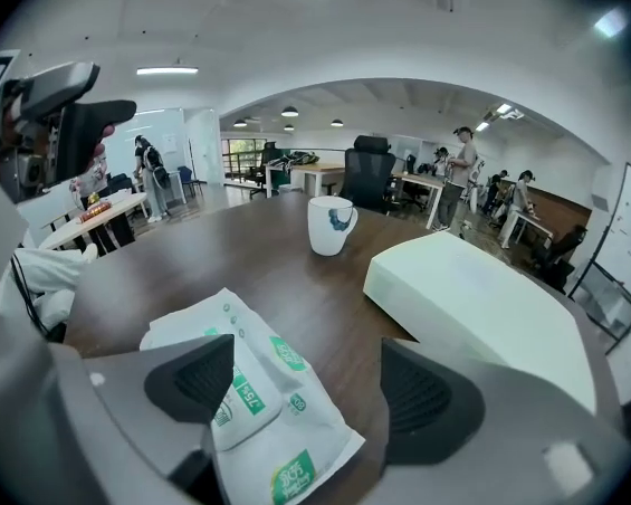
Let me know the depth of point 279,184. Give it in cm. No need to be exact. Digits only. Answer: 345
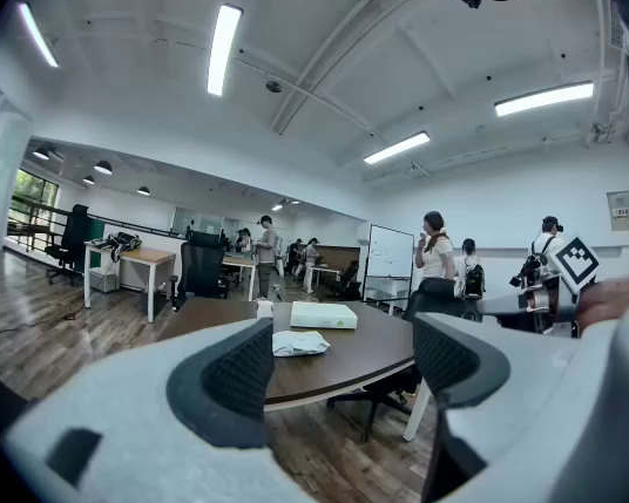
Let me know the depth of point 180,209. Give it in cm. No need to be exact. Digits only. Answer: 473
